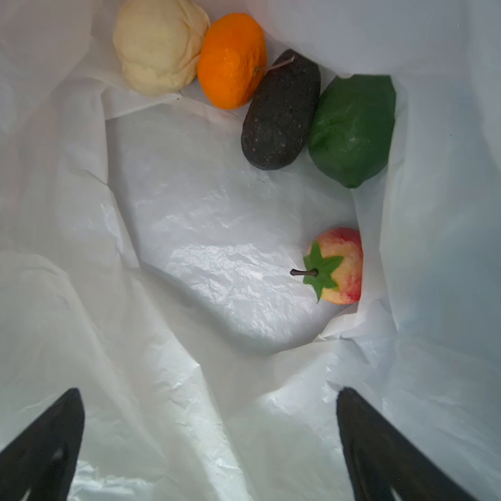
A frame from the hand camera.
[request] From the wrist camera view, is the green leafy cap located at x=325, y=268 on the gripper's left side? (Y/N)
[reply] N
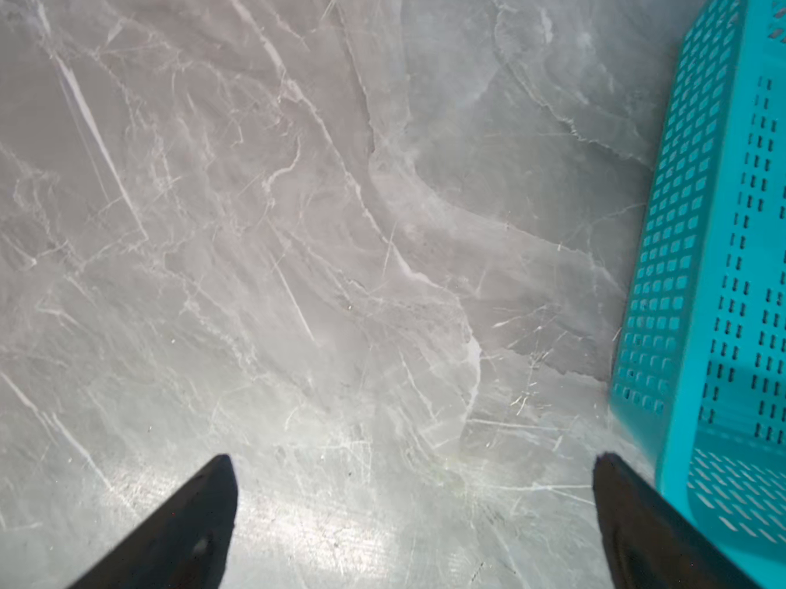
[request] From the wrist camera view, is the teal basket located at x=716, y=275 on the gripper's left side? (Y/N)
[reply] N
